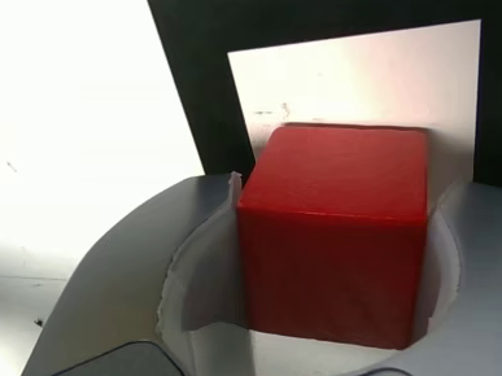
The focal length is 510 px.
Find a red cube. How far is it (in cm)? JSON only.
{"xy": [332, 202], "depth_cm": 10.6}
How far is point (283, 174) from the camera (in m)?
0.12
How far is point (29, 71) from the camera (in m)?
0.16
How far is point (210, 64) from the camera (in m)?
0.14
